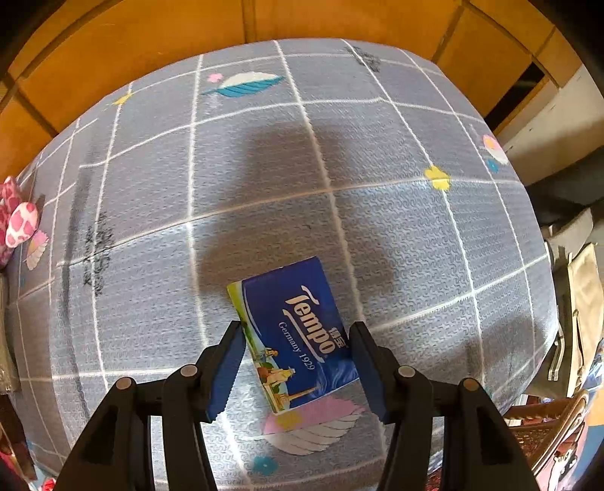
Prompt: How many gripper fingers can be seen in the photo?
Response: There are two gripper fingers.

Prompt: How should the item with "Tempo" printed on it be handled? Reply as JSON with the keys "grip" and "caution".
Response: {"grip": "hold it gently by its opposite sides", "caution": "avoid squeezing hard, as it could crush"}

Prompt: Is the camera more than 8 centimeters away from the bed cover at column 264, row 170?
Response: Yes.

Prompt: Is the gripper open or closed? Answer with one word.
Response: Open

